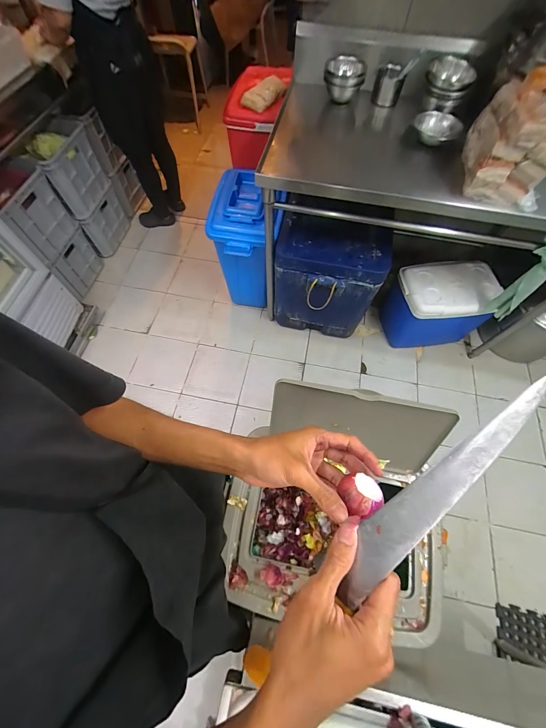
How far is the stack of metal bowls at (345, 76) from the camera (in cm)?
113.6
